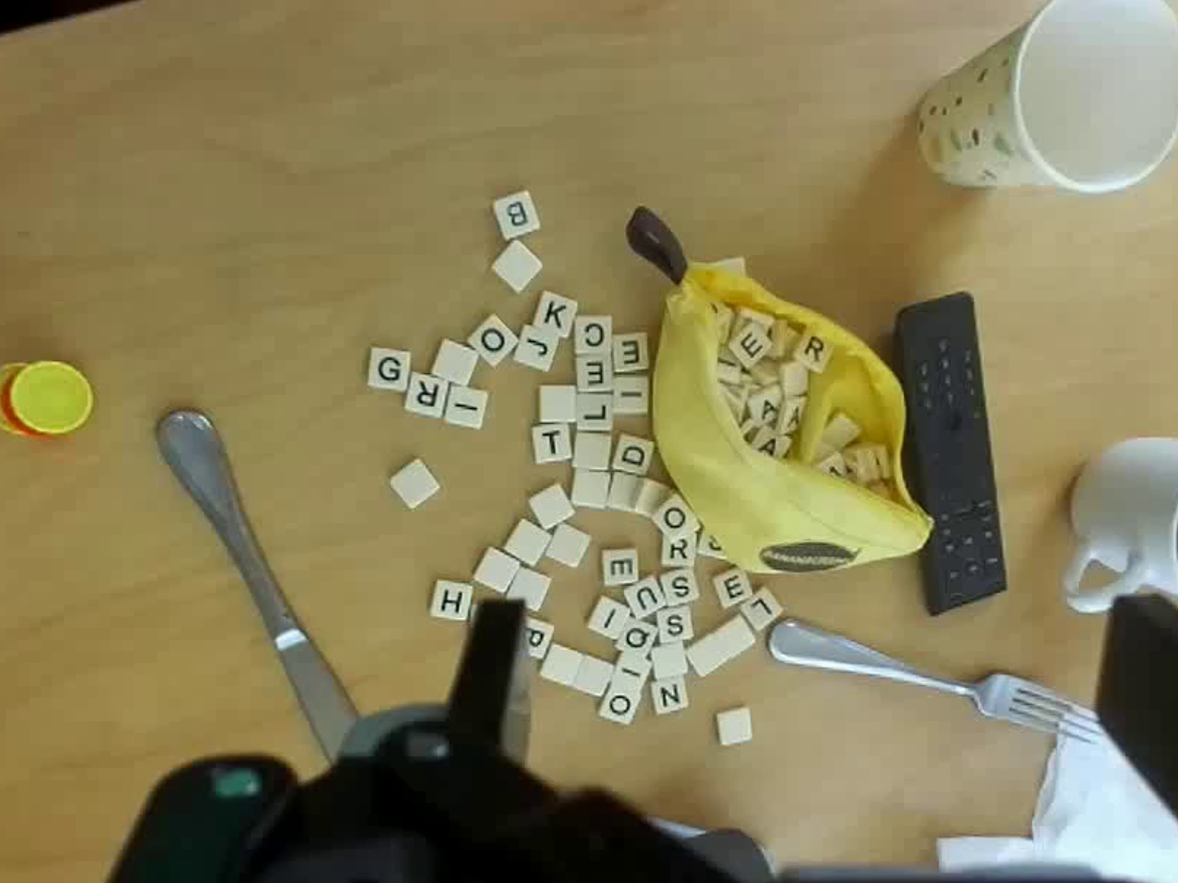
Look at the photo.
If this photo were rotated a quarter turn clockwise, which part would the yellow bag at x=796, y=519 end up in, bottom or top?
(A) top
(B) bottom
=> B
Which way must the camera pan, left or right, for the yellow bag at x=796, y=519 to leave the frame without ever passing the middle?
(A) left
(B) right
=> A
